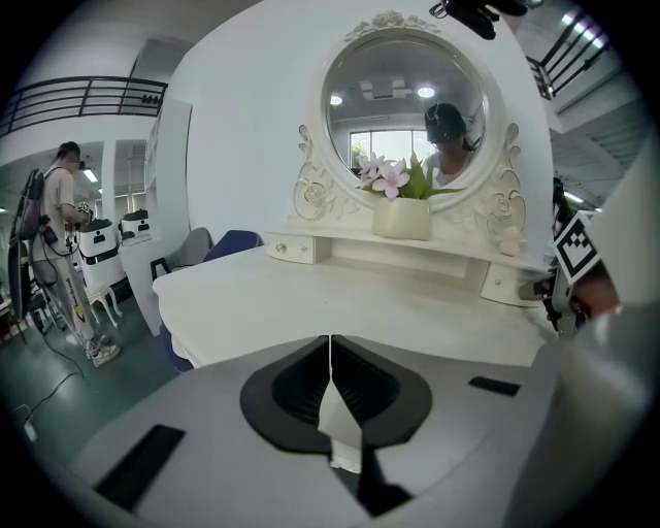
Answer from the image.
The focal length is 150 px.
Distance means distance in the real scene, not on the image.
**Estimate the distance that separates the spot at pixel [439, 207] and the spot at pixel [231, 330].**
45.8cm

**Compute the depth of the spot at pixel [390, 325] in camera coordinates.**
18.8cm

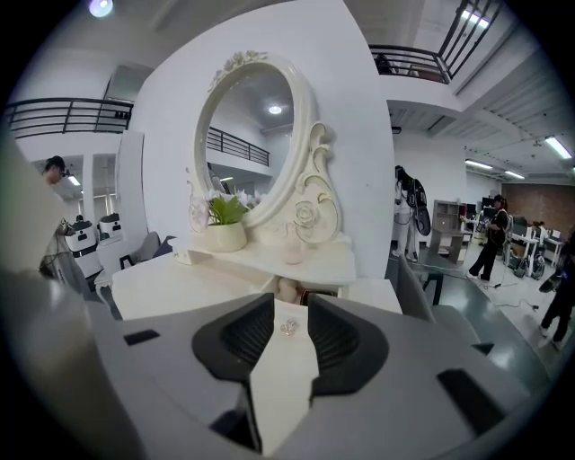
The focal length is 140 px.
**Estimate the distance that separates the spot at pixel [281, 212] and the spot at pixel [373, 187].**
25.2cm

**Compute the depth of the spot at pixel [295, 123] in camera coordinates.**
29.6cm

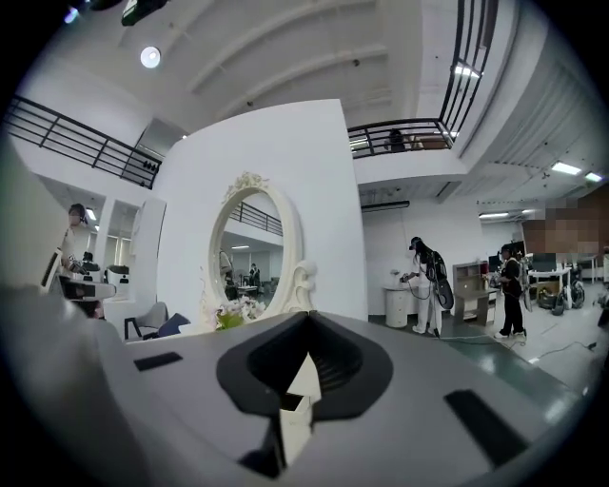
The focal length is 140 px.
**Estimate the distance that separates the spot at pixel [252, 299] and the spot at pixel [235, 274].**
15.1cm

**Compute the depth of the spot at pixel [185, 213] in camera coordinates.**
92.9cm

